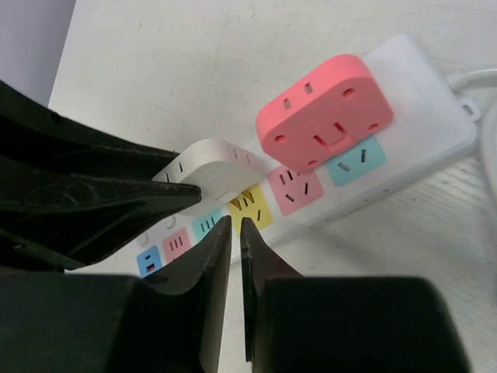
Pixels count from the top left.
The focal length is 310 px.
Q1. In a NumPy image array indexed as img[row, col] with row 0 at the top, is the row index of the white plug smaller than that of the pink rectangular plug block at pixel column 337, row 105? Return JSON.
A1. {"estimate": "no"}

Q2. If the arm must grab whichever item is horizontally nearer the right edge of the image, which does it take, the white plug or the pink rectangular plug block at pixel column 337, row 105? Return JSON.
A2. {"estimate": "the pink rectangular plug block"}

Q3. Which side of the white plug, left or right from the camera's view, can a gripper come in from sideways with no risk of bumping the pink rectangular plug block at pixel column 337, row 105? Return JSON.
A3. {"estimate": "left"}

